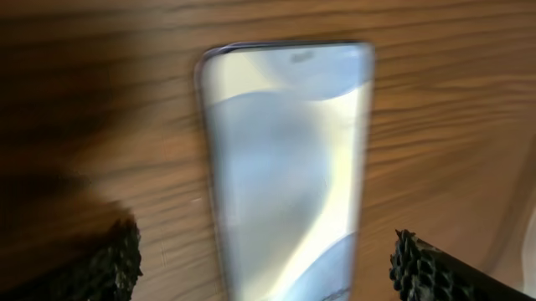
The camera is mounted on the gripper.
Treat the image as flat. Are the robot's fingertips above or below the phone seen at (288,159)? below
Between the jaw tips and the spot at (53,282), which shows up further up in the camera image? the jaw tips
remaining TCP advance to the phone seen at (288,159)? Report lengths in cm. 3.8 centimeters
